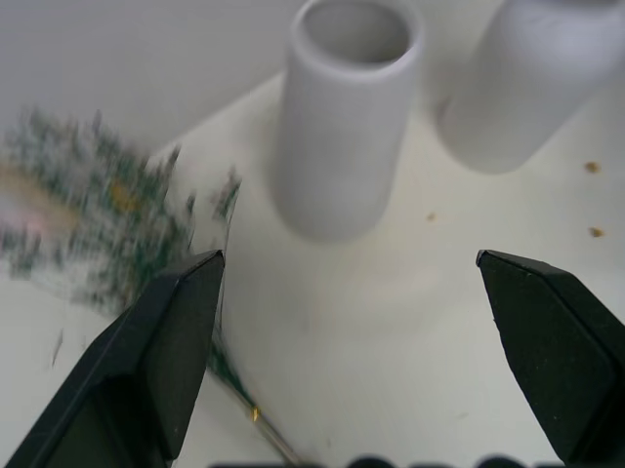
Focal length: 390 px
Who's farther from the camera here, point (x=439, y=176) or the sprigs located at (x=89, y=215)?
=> point (x=439, y=176)
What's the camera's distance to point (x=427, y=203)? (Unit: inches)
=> 11.1 in
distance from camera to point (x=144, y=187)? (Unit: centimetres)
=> 21.3 cm
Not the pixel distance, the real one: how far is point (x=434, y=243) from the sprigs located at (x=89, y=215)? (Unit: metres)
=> 0.213 m
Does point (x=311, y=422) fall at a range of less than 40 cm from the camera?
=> yes
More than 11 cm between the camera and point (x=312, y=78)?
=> yes
